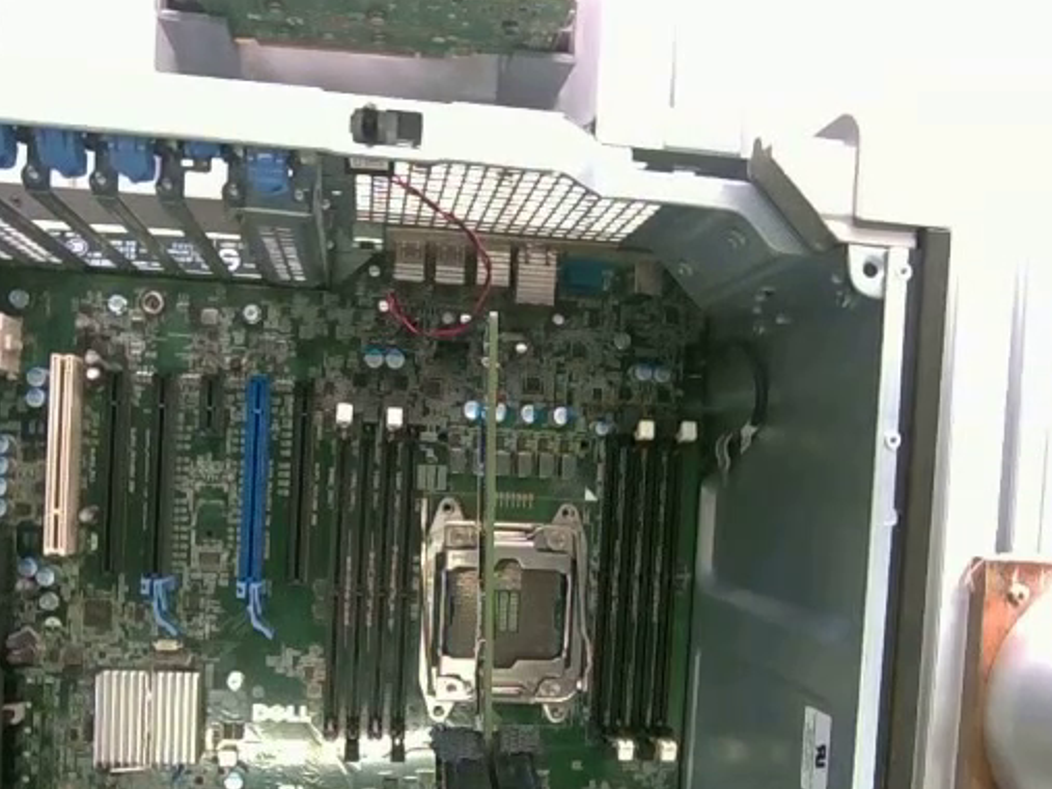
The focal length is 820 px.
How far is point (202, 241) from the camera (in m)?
0.30
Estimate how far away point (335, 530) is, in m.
0.37
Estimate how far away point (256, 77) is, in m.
0.38
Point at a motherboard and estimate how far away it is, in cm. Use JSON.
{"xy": [260, 491], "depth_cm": 35.9}
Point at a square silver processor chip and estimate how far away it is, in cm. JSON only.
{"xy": [146, 709], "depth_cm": 36.1}
